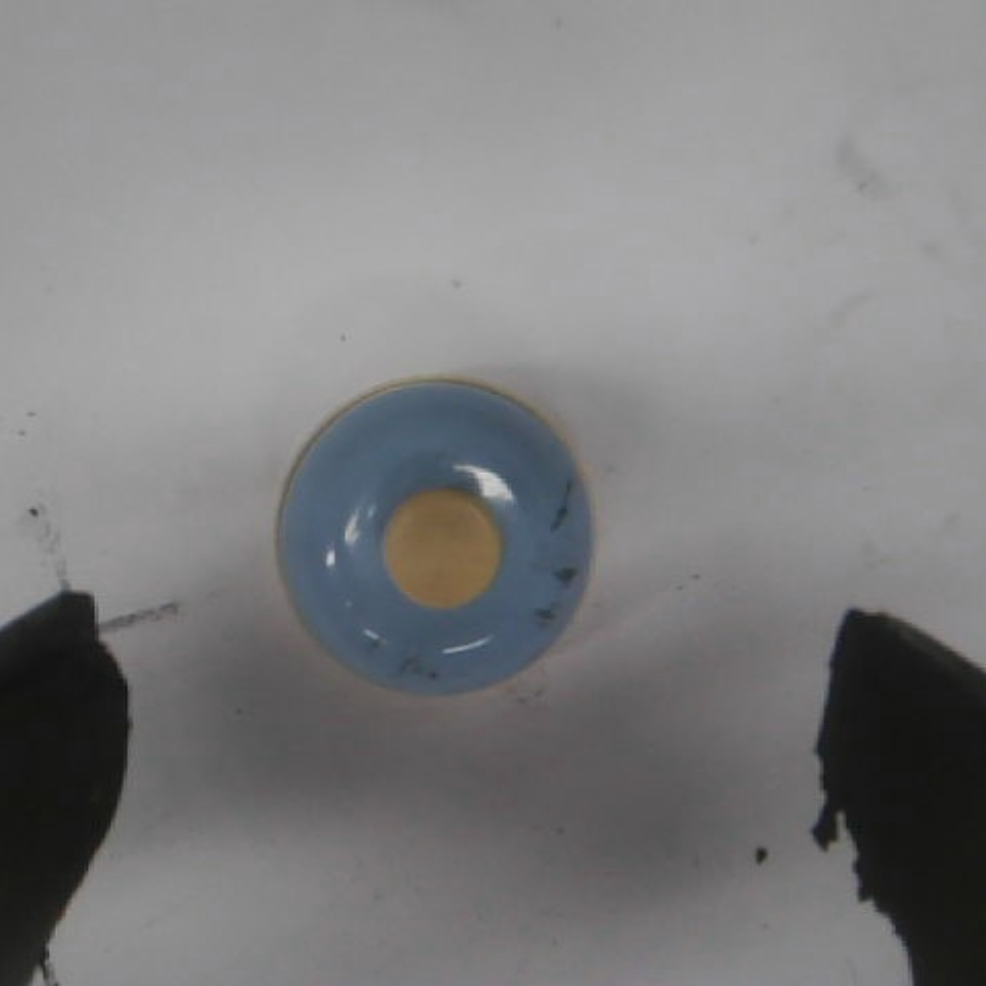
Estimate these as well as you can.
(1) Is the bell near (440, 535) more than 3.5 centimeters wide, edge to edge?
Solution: yes
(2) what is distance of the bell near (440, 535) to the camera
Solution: about 168 millimeters
